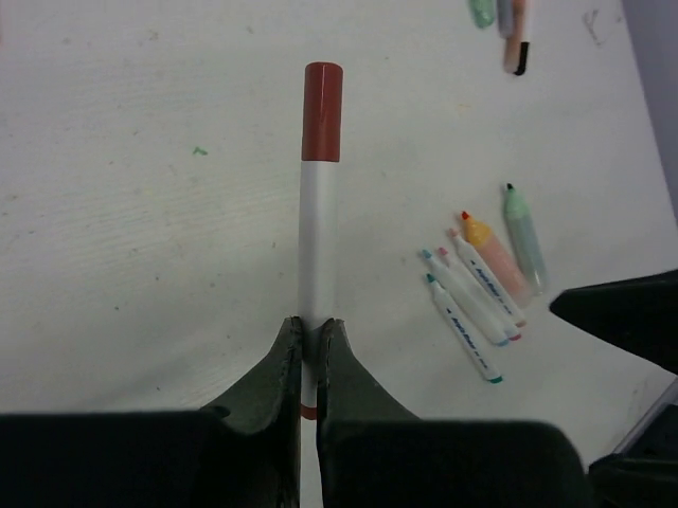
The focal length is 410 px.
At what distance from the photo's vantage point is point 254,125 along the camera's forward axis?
0.256m

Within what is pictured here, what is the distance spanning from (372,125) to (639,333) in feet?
0.686

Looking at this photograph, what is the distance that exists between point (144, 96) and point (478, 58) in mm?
288

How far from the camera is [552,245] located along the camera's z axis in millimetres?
401

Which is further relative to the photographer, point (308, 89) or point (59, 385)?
point (59, 385)

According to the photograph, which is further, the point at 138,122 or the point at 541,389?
the point at 541,389

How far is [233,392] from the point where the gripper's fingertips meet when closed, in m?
0.066

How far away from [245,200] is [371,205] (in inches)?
3.60

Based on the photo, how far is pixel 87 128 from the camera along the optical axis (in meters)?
0.209

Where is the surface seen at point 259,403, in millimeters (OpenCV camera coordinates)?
(-16, 28, 78)

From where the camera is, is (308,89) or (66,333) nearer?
(308,89)

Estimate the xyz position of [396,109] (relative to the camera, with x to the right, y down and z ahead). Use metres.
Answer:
(0.039, -0.113, 0.315)

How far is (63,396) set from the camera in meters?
0.194

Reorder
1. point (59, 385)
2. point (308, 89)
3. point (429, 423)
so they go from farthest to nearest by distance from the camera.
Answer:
point (59, 385) > point (308, 89) > point (429, 423)

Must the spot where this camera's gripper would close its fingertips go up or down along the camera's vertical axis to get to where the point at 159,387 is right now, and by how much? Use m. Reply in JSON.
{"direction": "down", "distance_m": 0.044}

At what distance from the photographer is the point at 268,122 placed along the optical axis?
0.261 meters

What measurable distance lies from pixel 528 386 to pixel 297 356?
324 millimetres

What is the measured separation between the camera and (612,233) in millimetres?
463

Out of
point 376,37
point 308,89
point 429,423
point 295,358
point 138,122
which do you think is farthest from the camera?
point 376,37

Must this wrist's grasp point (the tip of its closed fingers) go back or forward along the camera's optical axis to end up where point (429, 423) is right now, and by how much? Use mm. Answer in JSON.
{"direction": "back", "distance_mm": 114}

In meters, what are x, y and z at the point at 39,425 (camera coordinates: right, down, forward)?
(-0.025, 0.014, 0.033)

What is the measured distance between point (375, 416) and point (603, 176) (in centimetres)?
50.0

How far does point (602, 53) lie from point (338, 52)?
380 mm

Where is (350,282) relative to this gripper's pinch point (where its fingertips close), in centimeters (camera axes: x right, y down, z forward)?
(1.1, -0.8, 13.2)

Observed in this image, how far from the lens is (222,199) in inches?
9.50

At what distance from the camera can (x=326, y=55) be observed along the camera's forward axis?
0.287 m

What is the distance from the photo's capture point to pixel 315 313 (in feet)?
0.453
